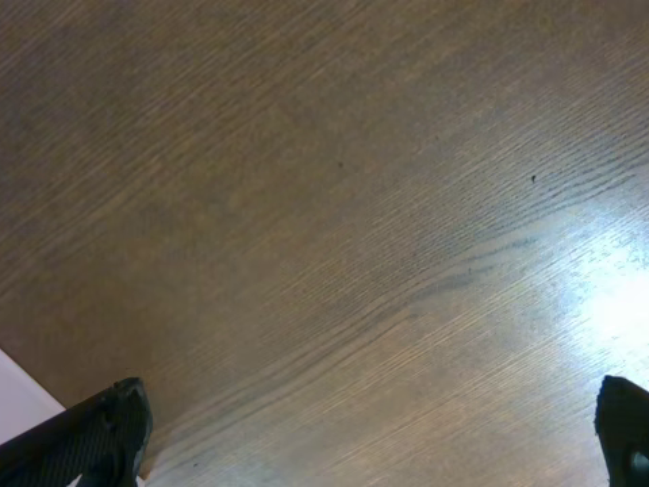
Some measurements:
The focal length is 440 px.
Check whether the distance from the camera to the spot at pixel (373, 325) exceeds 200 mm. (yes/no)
Yes.

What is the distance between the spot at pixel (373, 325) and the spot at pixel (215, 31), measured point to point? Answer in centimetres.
They're about 21.2 cm apart.

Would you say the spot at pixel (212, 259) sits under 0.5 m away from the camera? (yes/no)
Yes.

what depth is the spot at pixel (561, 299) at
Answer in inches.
11.7 in from the camera.

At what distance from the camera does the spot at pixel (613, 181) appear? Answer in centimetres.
About 27.5 cm.

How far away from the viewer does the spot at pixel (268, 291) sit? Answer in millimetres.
304 mm from the camera.

